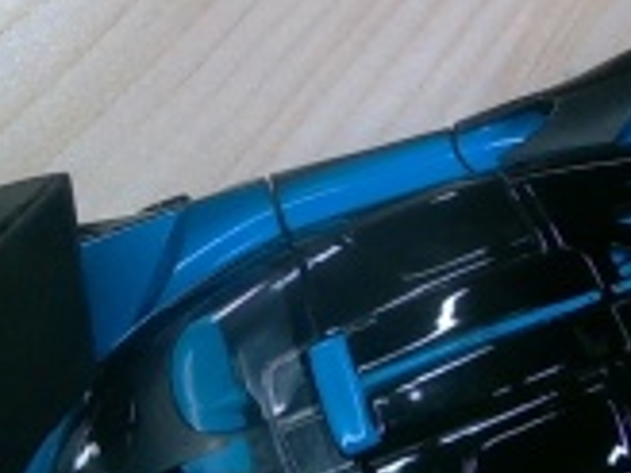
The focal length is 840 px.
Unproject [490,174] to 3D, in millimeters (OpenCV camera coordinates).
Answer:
(21, -7, 99)

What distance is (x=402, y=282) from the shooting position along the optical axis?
0.091m

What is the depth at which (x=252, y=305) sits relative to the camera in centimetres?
9.8

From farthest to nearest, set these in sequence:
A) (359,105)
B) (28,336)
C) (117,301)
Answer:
(359,105) → (117,301) → (28,336)

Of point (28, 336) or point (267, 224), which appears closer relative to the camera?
point (28, 336)

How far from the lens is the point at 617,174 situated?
0.319ft

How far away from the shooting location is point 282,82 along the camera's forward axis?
0.141 metres

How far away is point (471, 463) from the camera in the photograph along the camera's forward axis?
0.083 metres

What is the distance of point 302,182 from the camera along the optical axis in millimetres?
108

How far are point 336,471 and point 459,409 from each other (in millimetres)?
14

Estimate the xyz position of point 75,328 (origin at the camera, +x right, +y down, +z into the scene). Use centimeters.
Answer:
(-2.3, 0.9, 8.7)

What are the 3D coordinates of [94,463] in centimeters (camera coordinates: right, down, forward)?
(-2.2, 2.3, 9.0)

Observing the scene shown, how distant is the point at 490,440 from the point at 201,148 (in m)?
0.072

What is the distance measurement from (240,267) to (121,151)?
0.045 metres

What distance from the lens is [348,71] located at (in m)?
0.141

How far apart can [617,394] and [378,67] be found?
0.244ft

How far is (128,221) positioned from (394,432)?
1.66 inches

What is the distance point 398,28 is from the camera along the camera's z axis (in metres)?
0.143

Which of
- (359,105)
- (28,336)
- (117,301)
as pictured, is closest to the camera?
(28,336)

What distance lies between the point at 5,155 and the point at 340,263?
0.069 m

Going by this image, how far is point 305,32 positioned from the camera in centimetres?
14.4

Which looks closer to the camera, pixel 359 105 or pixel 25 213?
pixel 25 213

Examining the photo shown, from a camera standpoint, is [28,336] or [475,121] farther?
[475,121]
